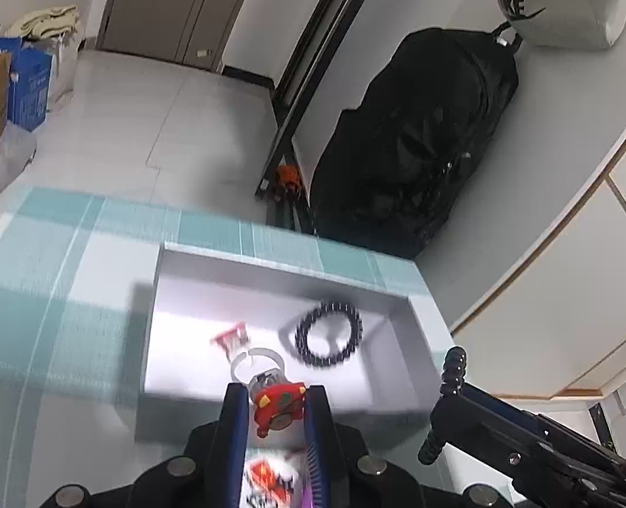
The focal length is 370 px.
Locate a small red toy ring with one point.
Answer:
[278,408]

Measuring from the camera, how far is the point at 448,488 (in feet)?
0.739

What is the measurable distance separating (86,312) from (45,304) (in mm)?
30

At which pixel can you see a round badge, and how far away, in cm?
(268, 488), 17.0 cm

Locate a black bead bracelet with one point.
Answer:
(329,333)

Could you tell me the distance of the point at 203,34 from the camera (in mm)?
1936

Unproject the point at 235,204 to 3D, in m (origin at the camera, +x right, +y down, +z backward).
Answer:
(-0.238, -0.158, -1.116)

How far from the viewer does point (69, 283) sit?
0.695 ft

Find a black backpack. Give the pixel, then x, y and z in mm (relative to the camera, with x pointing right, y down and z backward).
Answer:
(416, 141), at (147, -161, -487)

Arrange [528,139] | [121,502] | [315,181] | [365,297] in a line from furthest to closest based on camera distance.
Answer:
[315,181] > [528,139] > [365,297] > [121,502]

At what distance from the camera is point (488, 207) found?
0.516 metres

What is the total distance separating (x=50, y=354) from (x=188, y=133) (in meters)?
1.349

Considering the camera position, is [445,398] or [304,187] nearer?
[445,398]

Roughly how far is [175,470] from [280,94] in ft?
7.377

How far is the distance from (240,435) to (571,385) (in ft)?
4.269

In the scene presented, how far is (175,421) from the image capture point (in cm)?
15.1

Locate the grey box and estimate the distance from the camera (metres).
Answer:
(155, 414), 0.144 metres

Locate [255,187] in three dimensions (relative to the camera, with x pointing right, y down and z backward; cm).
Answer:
(-19.4, -23.4, -124.3)

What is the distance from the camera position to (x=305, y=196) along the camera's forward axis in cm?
120.2

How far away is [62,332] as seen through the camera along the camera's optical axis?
0.607ft

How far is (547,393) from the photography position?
947 mm

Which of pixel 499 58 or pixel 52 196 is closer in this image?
pixel 52 196
